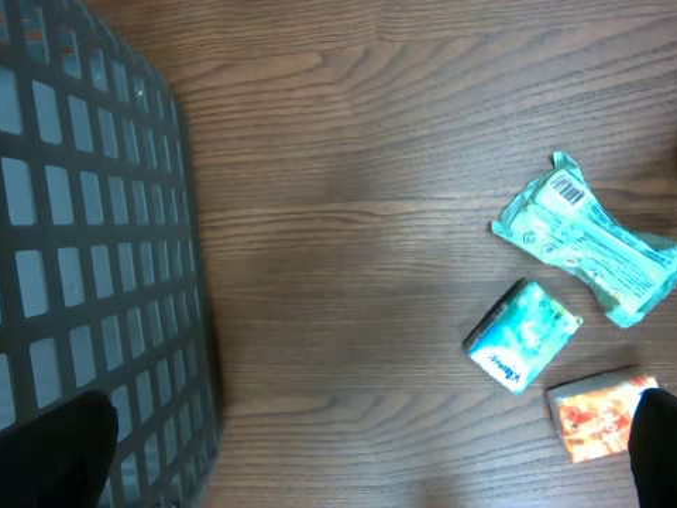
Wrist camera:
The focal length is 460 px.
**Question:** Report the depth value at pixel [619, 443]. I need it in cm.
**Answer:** From the viewpoint of this photo, pixel [619, 443] is 32.4 cm away.

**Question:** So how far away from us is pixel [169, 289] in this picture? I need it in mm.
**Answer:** From where the picture was taken, pixel [169, 289] is about 307 mm away.

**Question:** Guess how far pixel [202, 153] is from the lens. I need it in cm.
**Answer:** The camera sees pixel [202, 153] at a depth of 39.3 cm.

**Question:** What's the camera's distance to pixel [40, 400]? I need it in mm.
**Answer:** Pixel [40, 400] is at a depth of 175 mm.

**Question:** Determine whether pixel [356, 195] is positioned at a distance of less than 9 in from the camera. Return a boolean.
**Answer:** false

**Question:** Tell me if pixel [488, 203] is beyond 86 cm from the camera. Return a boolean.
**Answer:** false

